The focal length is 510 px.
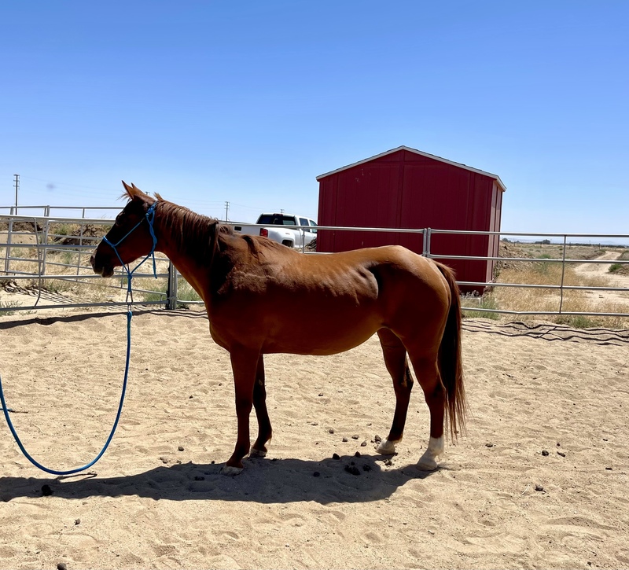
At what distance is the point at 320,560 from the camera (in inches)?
98.9

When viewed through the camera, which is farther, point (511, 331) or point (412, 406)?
point (511, 331)

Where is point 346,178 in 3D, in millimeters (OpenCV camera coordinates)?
(910, -3034, 14547)

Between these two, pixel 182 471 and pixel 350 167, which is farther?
pixel 350 167

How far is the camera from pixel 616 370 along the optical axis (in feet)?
20.0

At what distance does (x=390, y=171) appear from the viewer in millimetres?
13938

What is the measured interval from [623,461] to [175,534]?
325cm

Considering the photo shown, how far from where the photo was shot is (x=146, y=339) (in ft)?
22.5

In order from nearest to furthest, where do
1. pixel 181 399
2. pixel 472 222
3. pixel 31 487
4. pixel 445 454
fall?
pixel 31 487 → pixel 445 454 → pixel 181 399 → pixel 472 222

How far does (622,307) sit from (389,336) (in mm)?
8093

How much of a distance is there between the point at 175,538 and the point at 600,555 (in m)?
2.20

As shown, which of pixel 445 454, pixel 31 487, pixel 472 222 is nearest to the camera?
pixel 31 487

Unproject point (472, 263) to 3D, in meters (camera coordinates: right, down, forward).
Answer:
(4.05, -0.55, 13.08)

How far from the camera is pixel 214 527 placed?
8.94 ft

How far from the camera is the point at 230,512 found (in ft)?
9.55

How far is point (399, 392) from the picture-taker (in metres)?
4.05

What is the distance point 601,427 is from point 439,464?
5.81 feet

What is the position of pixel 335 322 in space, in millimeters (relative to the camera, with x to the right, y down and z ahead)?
(146, 265, 3570)

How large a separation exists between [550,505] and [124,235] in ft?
10.8

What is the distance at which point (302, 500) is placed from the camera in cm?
312

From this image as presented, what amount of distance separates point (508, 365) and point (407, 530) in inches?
157

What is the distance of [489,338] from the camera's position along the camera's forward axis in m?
7.50

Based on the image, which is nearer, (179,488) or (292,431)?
(179,488)
